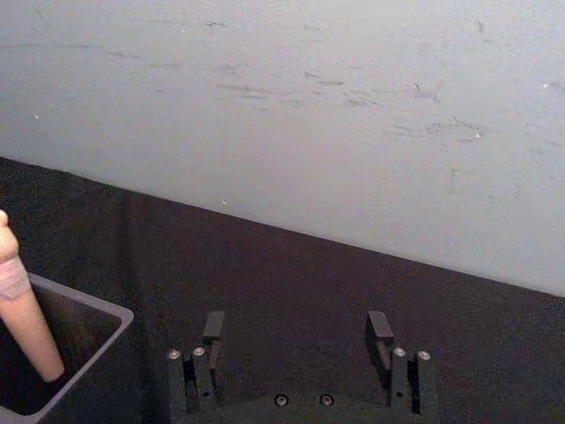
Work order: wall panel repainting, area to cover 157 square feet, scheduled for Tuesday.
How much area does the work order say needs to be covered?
157 square feet

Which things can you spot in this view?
I can see a dark open bin, a tan rod-like object, a black cloth, a scuffed grey wall and the gripper's two fingers.

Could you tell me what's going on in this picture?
A two-fingered gripper is over a black surface in front of a marked grey wall, with a tan stick-shaped object leaning in a bin on the left.

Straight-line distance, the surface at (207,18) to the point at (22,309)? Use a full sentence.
Going straight from the surface at (207,18) to the point at (22,309) covers 321 millimeters.

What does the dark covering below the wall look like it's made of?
Black fabric

